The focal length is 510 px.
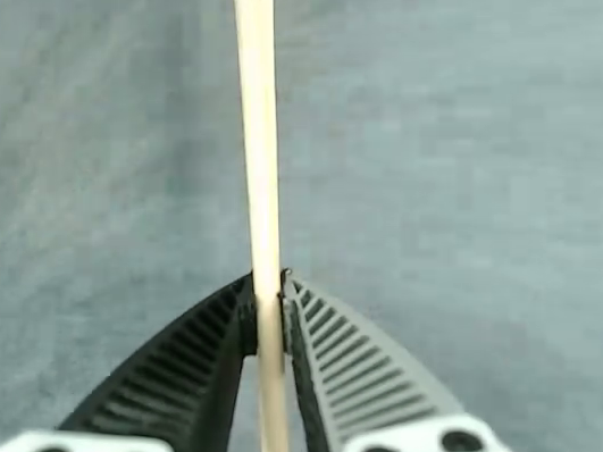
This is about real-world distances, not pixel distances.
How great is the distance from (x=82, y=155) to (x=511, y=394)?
157 mm

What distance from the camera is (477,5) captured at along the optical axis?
155 millimetres

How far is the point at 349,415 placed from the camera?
0.278 feet

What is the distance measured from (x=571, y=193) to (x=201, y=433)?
13.3 cm

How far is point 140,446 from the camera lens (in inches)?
2.91

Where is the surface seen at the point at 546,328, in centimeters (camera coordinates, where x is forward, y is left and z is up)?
(16.3, -7.6, -3.2)

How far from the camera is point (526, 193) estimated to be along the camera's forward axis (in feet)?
0.527

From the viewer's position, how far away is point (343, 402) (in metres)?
0.088

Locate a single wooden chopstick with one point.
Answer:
[256,110]

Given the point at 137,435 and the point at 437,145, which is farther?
the point at 437,145

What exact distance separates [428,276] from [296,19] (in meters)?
0.090

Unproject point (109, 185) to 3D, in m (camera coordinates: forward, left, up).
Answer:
(0.166, 0.063, 0.013)

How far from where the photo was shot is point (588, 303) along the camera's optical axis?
0.528 feet

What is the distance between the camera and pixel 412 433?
0.077m

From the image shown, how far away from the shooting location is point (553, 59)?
15.6 cm

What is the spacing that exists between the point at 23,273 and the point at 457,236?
5.62 inches
